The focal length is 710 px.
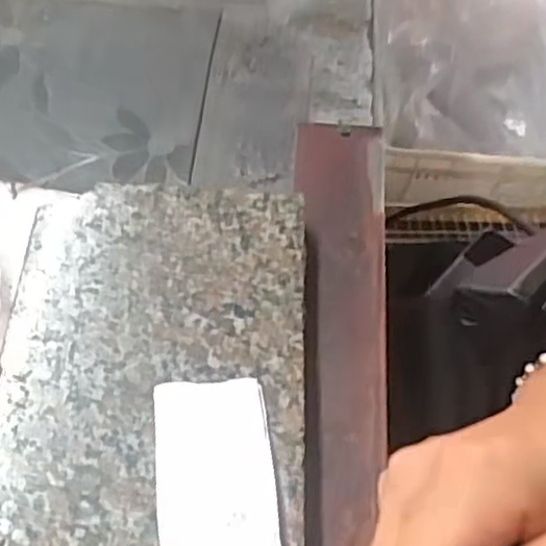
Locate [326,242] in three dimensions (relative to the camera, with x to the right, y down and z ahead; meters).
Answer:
(0.026, -0.014, 0.378)

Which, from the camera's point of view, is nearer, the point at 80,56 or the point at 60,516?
the point at 60,516

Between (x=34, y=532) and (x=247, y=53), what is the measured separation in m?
0.317

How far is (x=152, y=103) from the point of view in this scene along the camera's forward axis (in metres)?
0.422

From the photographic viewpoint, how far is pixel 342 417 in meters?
0.321

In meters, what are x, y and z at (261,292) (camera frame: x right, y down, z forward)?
(-0.006, 0.009, 0.327)

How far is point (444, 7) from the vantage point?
118.1 cm

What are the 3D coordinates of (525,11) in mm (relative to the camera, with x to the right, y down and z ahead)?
(386, -400, 1262)

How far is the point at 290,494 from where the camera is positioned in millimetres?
273

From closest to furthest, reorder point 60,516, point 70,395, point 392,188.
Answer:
1. point 60,516
2. point 70,395
3. point 392,188

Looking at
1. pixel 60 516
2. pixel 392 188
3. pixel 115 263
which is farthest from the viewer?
pixel 392 188

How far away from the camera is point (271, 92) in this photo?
1.429ft

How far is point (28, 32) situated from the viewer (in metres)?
0.454

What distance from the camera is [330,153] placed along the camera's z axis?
416 mm

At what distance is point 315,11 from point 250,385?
0.288 m

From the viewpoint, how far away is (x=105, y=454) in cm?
27.3

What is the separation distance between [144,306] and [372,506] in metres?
0.131

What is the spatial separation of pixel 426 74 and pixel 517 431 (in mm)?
921

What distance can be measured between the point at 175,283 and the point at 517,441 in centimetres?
17.0

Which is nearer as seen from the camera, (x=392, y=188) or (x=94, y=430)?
(x=94, y=430)

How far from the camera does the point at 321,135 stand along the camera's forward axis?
0.423 m

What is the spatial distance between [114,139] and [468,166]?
0.699 meters

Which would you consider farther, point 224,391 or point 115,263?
point 115,263
